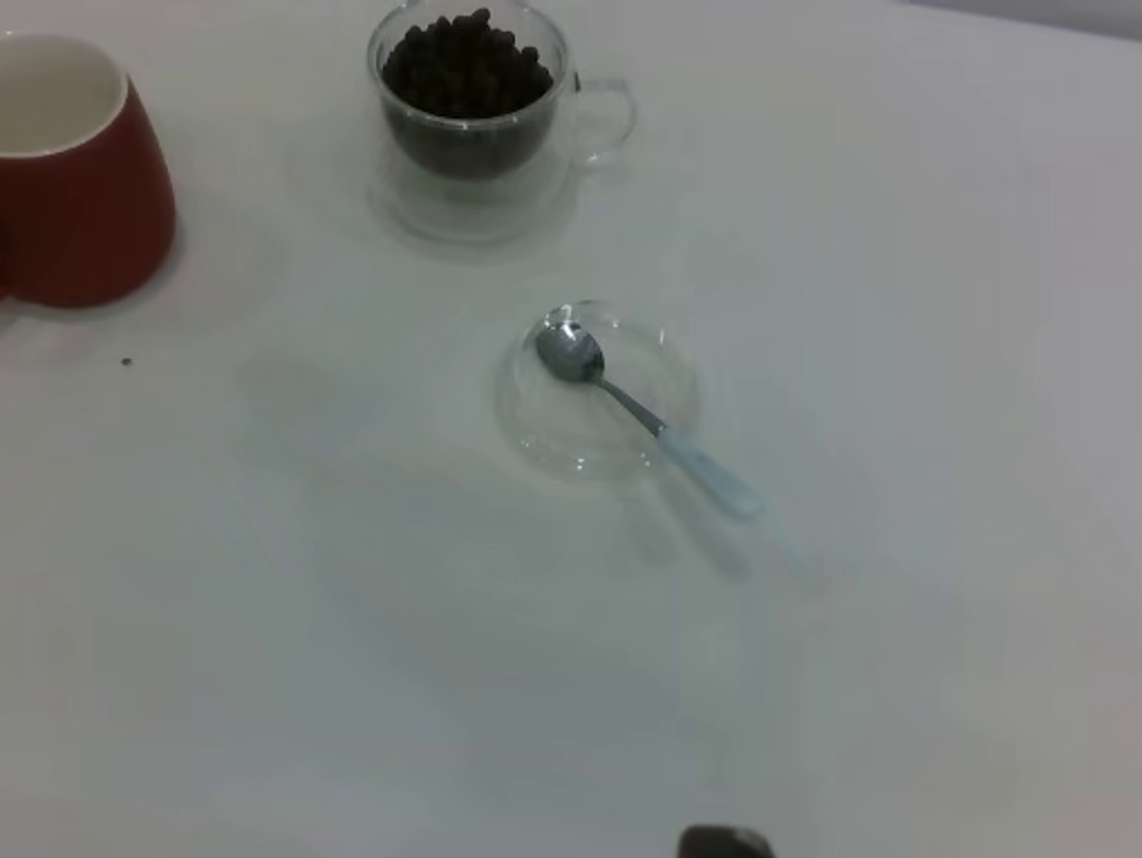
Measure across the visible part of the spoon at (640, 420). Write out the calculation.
Real span ≈ 12.2 cm
Edge pixels: (544, 328), (743, 519)
Apparent span = √((743 − 544)² + (519 − 328)²) = 276 px
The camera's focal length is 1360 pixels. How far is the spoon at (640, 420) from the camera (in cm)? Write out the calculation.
Distance = focal length × real span ÷ apparent span = 1360 × 12.2 ÷ 276 = 60.1 cm
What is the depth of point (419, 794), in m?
0.487
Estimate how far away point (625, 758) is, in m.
0.494
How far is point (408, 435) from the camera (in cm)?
57.0
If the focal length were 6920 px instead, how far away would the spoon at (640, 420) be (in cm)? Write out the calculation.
Distance = focal length × real span ÷ apparent span = 6920 × 12.2 ÷ 276 = 305.9 cm
